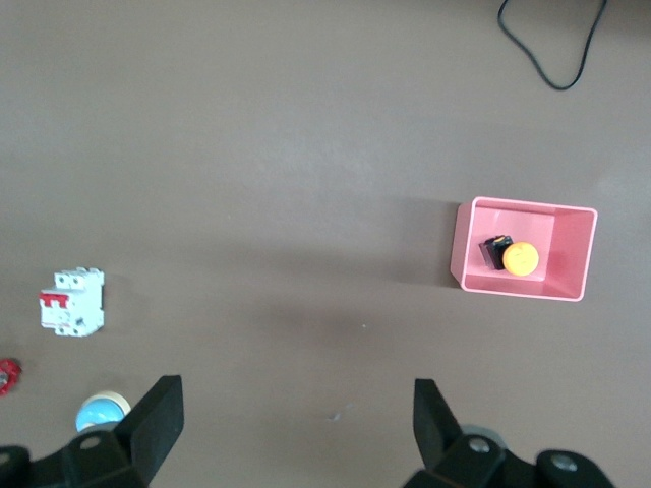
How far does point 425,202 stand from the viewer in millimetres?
512

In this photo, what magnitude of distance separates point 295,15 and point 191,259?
0.336m

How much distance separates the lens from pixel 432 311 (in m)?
0.527

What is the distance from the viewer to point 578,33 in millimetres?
489

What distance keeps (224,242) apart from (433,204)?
0.911 ft

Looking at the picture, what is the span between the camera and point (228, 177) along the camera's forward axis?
50.6 centimetres

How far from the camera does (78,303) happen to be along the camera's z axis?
1.526 feet

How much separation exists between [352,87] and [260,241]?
22.8 cm

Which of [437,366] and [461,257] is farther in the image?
[437,366]

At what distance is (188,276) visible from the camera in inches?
20.43

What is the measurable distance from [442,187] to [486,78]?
0.481 ft

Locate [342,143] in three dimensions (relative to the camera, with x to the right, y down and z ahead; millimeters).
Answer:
(18, -130, 503)

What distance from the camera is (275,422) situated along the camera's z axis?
0.542 metres

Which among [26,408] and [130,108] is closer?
[130,108]

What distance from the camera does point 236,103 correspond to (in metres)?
0.496

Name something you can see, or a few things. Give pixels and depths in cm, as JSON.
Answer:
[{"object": "box", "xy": [569, 255], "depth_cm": 48.3}, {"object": "button", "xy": [519, 259], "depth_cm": 43.8}]

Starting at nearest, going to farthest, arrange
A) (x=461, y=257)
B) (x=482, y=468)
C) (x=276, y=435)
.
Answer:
(x=482, y=468), (x=461, y=257), (x=276, y=435)

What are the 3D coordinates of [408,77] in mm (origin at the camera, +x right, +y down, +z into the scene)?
(101, -212, 495)
